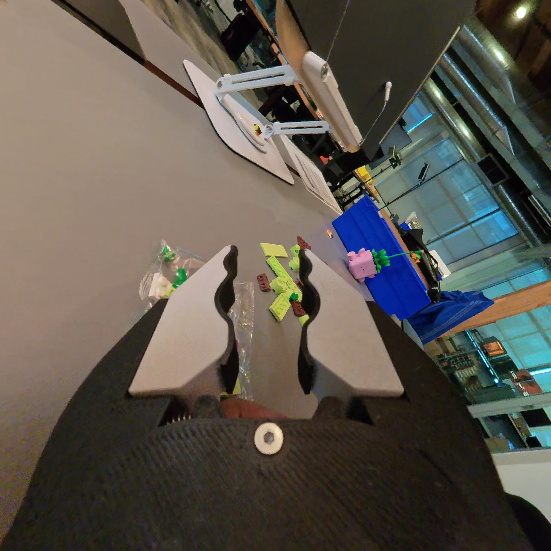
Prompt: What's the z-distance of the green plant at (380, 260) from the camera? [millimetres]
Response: Approx. 496 mm.

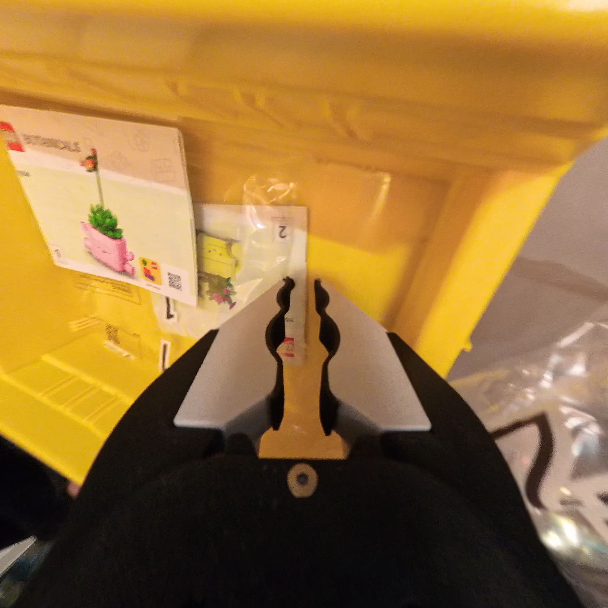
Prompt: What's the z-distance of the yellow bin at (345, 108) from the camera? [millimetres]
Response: Approx. 65 mm.

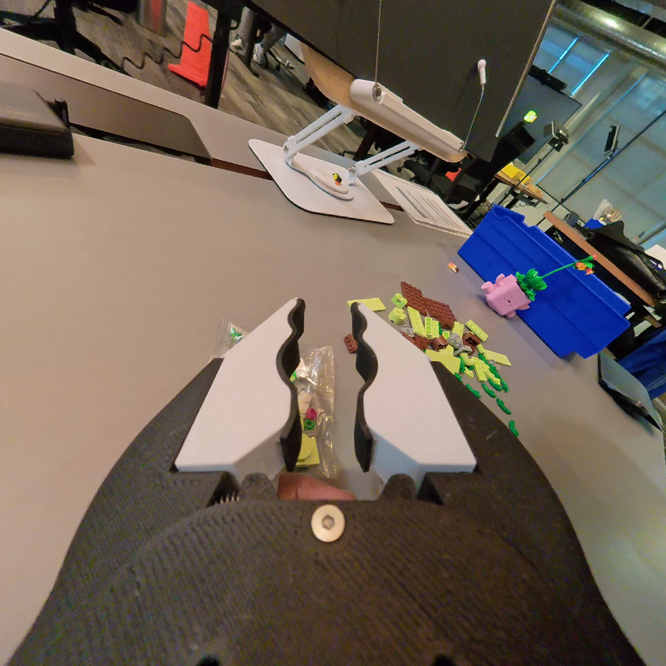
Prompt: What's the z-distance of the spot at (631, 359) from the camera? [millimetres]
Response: Approx. 1651 mm.

